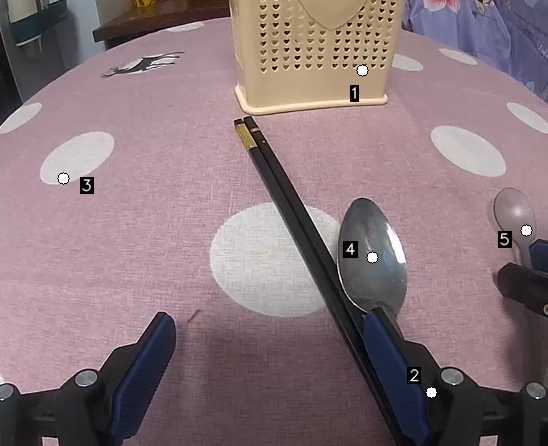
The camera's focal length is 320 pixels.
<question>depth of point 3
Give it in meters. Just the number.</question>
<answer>0.197</answer>
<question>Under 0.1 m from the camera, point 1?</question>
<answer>No</answer>
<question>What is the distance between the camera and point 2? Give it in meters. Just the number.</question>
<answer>0.067</answer>
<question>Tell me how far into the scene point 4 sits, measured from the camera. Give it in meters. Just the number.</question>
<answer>0.133</answer>
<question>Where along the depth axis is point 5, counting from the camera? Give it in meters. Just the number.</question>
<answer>0.162</answer>
